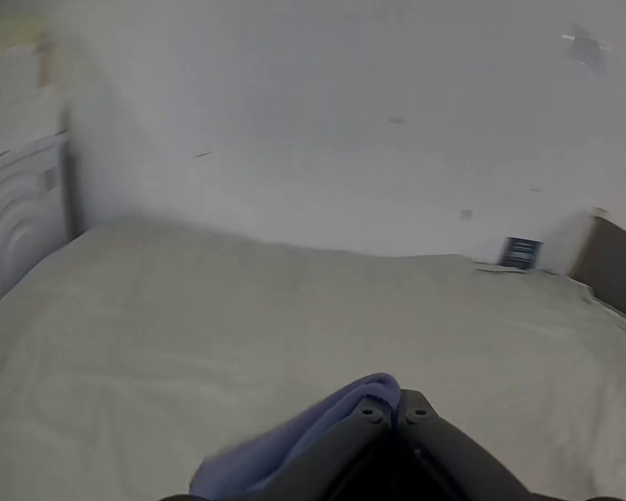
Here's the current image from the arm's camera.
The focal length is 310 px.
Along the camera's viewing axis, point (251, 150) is 101.2 centimetres out.
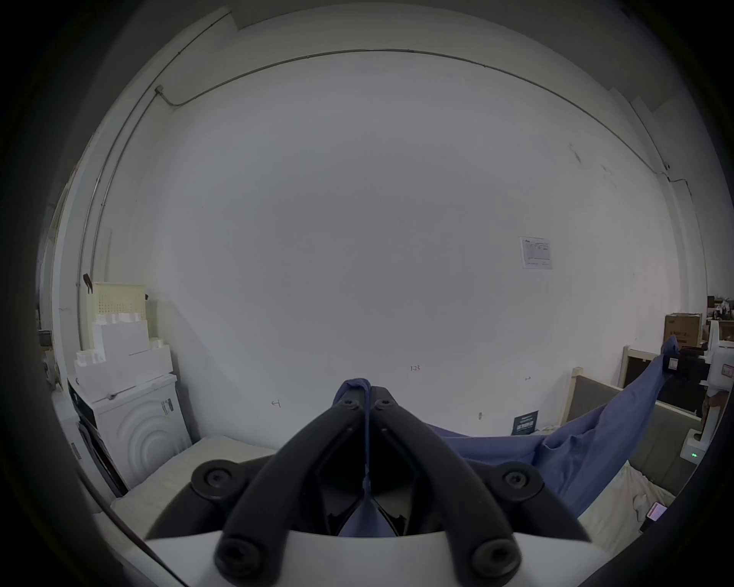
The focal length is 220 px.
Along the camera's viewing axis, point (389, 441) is 7.1 centimetres out.
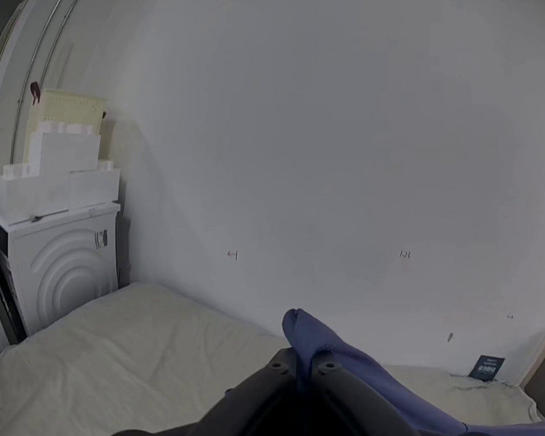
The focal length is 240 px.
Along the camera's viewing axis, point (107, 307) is 80.6 centimetres out.
